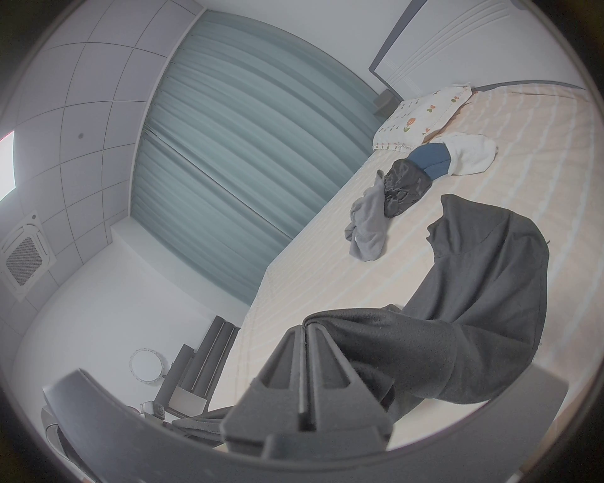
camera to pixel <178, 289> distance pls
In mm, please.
Approximately 2109 millimetres.
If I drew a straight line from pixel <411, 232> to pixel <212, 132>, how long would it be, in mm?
Approximately 1936 millimetres.
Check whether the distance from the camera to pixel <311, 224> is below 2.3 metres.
Yes.
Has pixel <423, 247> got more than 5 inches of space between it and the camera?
Yes.
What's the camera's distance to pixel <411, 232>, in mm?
Approximately 374 millimetres.
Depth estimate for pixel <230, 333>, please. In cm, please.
Approximately 223.0 centimetres.
